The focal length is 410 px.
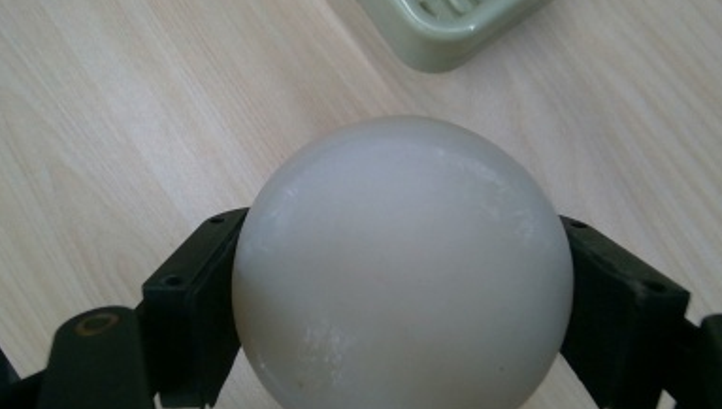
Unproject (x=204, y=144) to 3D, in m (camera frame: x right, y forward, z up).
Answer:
(-0.068, 0.177, 0.026)

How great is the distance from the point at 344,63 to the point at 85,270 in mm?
148

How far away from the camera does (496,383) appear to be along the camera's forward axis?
0.245 ft

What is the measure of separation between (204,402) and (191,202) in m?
0.123

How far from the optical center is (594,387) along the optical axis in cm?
7.6

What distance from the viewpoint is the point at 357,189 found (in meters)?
0.073

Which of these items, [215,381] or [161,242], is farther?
[161,242]

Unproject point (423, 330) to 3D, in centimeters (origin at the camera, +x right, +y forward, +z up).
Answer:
(1.1, 7.3, -2.2)

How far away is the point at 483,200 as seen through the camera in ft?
0.239

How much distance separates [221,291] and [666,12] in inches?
7.98

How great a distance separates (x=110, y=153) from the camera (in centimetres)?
17.8

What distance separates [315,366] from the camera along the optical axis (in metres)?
0.075

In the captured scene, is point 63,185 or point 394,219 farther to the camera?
point 63,185

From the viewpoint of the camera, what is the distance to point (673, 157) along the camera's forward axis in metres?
0.173

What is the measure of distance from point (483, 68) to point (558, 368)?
0.432ft

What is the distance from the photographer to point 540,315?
7.5 cm
